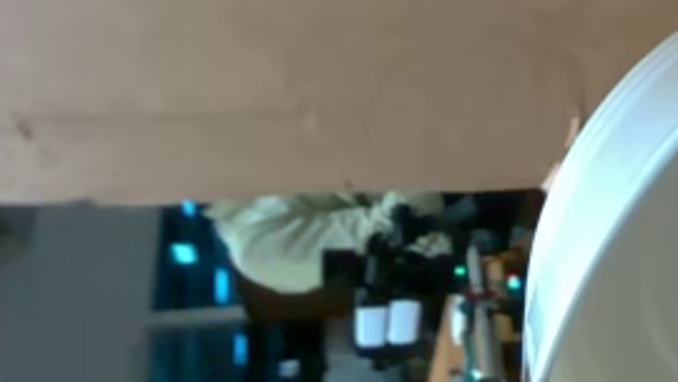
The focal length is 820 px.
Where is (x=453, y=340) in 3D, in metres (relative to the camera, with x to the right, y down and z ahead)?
(0.241, 0.311, 1.721)

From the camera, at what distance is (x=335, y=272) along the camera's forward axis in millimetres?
1542

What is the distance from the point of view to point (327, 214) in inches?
59.58

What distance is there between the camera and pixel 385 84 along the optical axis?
0.353 meters

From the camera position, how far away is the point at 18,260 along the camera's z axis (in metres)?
4.143

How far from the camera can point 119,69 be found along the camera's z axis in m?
0.345

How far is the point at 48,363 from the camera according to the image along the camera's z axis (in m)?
4.050

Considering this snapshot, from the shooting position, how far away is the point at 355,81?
0.351m

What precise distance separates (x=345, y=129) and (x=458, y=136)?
2.09 inches

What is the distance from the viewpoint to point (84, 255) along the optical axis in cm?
428.2

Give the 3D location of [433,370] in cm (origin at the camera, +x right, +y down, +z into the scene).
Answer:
(21.9, 40.8, 189.4)

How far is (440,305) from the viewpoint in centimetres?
169.7

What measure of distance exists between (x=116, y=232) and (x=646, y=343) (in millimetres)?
4396

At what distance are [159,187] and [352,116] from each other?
10.4cm

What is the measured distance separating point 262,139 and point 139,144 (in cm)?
5.2

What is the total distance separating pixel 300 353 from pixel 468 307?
8.919ft

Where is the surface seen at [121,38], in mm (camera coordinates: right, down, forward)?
(-80, -58, 331)

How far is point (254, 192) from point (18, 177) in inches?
4.04
